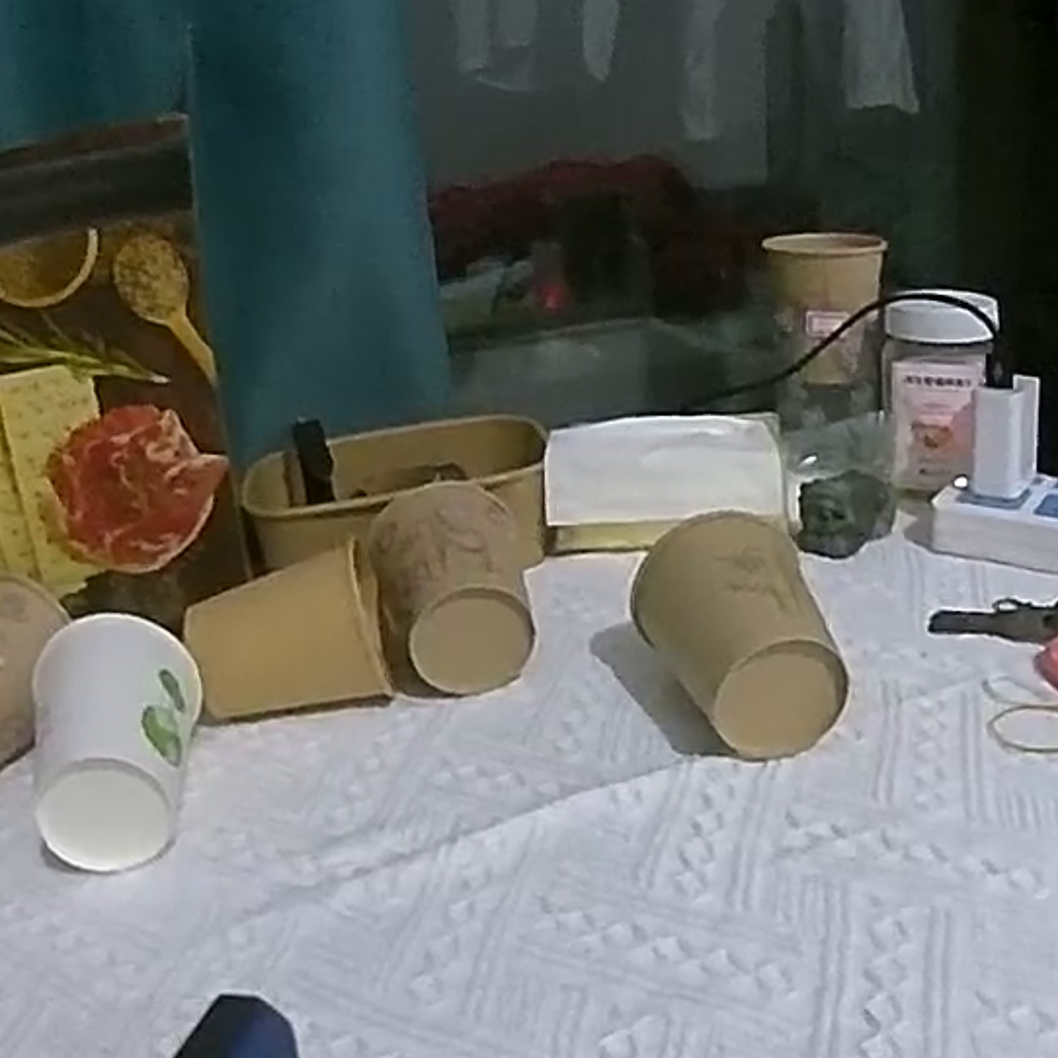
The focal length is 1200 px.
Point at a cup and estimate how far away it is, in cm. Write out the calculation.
Location: (721, 598)
Edge pixels: (683, 524), (797, 753)
Size in pixels = √((797 - 683)² + (753 - 524)²) = 256 px
Actual size ≈ 10.1 cm
Depth = focal length · actual size / size in pixels = 1200 · 10.1 / 256 = 47.3 cm
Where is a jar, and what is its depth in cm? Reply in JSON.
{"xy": [937, 332], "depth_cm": 64.0}
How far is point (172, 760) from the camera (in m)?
0.411
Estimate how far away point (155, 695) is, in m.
0.417
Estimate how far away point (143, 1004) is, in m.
0.342
